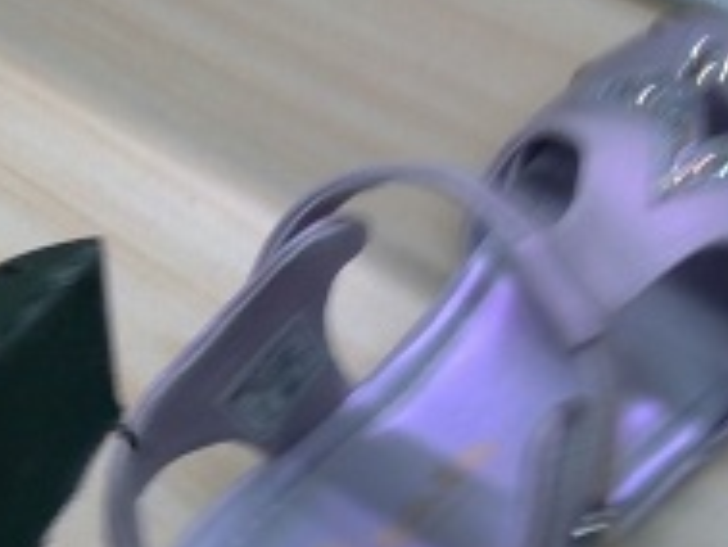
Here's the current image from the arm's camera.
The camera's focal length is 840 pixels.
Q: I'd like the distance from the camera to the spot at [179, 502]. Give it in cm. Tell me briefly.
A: 16.3 centimetres.
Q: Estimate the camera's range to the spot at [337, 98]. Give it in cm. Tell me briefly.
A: Around 21.1 centimetres.
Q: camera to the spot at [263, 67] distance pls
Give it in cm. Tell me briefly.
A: I'd say 21.7 centimetres.
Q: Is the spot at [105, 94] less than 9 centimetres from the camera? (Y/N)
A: N
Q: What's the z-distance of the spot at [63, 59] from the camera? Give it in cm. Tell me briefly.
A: The camera is 22.1 centimetres from the spot at [63, 59].
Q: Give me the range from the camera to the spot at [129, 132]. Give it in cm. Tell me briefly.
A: Its depth is about 20.8 centimetres.
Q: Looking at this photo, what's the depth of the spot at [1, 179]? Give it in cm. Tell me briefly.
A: 20.3 centimetres from the camera.
